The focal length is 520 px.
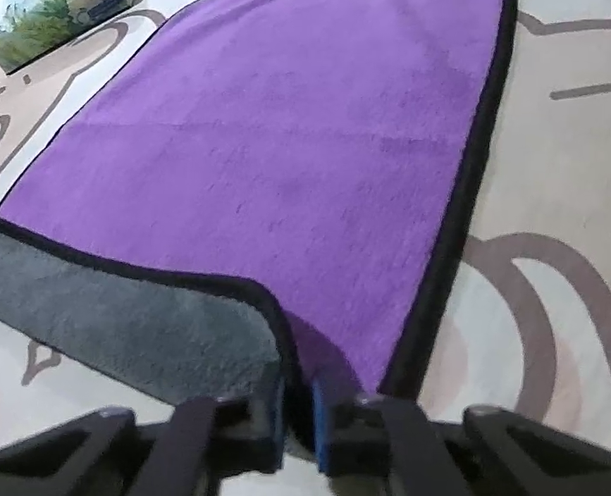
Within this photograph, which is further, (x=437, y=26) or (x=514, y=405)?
(x=437, y=26)

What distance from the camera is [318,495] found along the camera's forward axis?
154mm

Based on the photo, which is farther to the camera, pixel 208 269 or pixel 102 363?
pixel 208 269

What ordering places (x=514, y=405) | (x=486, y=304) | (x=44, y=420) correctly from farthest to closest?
(x=44, y=420), (x=486, y=304), (x=514, y=405)

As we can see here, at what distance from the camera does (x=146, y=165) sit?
0.290 meters

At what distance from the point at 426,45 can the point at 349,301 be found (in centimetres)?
16.9

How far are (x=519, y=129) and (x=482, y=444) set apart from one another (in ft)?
0.605

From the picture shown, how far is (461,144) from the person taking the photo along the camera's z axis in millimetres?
223

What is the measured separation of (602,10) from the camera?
0.262 meters

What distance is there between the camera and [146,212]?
0.264 metres

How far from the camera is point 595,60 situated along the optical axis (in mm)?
236

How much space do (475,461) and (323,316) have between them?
0.118 metres

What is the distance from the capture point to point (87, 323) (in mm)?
213

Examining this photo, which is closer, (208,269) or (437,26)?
(208,269)

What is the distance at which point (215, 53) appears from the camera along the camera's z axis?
34.8 centimetres

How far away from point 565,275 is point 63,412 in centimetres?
21.2

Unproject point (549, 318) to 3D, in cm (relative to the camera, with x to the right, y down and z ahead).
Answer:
(8.4, 2.4, 16.6)

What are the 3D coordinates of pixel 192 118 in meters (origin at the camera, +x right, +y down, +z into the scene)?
(-0.068, -0.078, 0.304)

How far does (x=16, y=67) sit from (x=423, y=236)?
545mm

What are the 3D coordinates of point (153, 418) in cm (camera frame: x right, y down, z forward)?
(-5.8, 6.6, 19.0)

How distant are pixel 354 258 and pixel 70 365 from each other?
0.450 ft

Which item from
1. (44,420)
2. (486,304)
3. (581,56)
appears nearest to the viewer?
(486,304)

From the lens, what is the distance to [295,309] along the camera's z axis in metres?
0.198
